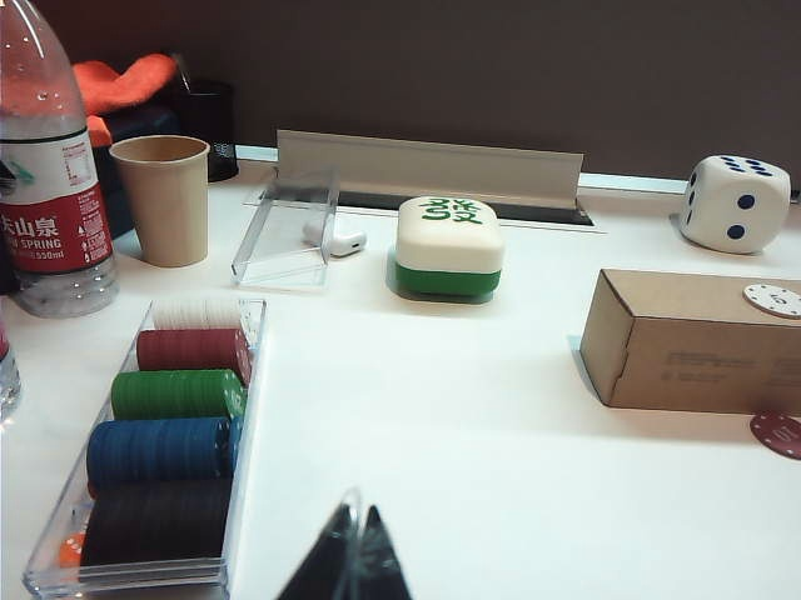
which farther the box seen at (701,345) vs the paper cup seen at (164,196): paper cup
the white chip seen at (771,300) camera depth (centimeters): 35.4
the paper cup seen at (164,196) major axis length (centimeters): 10.9
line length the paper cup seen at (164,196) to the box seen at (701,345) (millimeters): 394
